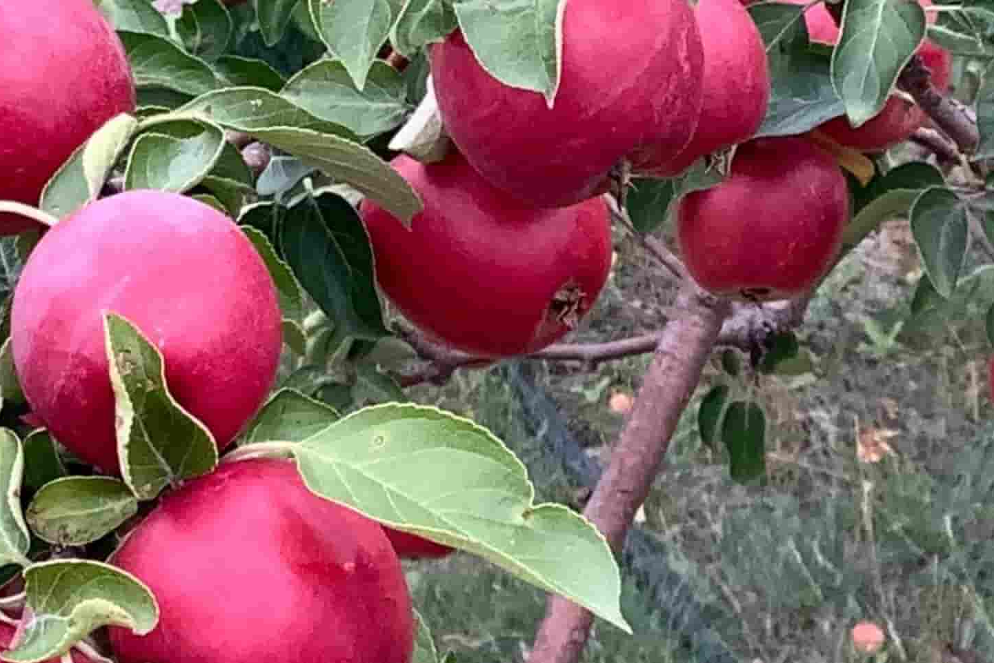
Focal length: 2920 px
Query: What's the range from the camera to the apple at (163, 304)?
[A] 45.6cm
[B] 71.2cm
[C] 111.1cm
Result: [B]
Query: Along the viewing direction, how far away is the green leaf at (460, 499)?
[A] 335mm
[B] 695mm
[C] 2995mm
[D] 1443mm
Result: [B]
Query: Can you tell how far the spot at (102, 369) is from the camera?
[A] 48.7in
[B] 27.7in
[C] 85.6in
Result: [B]
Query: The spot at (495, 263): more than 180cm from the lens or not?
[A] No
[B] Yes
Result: [A]
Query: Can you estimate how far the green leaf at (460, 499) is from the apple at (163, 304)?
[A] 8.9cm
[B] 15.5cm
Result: [A]
